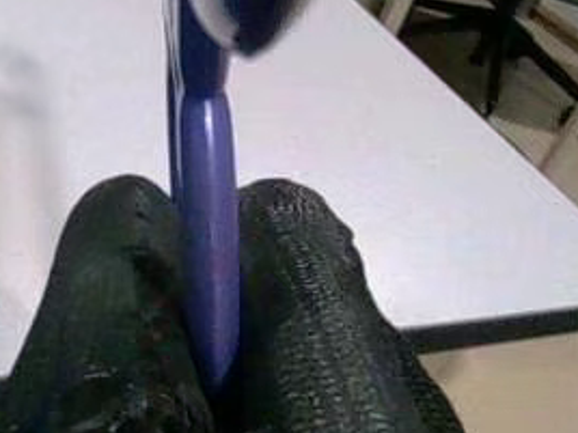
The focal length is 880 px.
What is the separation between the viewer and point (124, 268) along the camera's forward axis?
7.1 cm

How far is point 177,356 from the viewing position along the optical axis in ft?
0.21

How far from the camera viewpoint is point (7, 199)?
0.28 m

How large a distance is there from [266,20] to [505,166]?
38.1 centimetres

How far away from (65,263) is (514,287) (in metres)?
0.30

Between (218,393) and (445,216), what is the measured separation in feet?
1.04

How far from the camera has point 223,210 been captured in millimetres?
75

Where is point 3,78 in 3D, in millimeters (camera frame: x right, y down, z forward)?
(-116, -56, 336)

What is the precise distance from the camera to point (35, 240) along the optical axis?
0.889 ft

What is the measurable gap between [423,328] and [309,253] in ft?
0.82

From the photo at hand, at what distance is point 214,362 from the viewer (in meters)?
0.07

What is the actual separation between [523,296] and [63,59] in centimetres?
21.0

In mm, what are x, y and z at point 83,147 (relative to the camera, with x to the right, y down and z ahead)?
(-78, -26, 319)

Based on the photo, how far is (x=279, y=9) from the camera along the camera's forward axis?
0.06 m

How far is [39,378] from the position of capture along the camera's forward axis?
63 millimetres

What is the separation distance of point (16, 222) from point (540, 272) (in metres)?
0.21

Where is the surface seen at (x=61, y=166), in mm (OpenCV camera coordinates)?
(-82, -18, 305)

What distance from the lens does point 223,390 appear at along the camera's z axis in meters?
0.07
